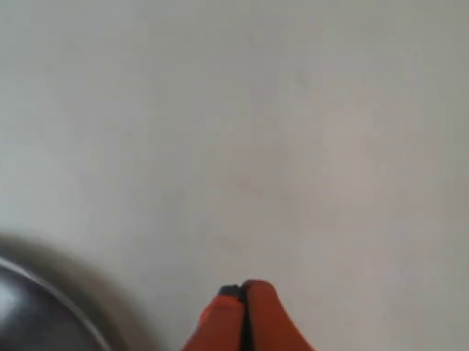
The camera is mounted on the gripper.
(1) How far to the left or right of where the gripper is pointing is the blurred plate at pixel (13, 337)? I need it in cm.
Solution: 14.0 cm left or so.
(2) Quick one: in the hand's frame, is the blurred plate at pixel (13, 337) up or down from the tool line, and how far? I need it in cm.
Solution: It's 10.3 cm down in the gripper's frame.
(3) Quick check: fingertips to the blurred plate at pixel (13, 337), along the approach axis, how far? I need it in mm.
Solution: 128 mm from the fingertips.
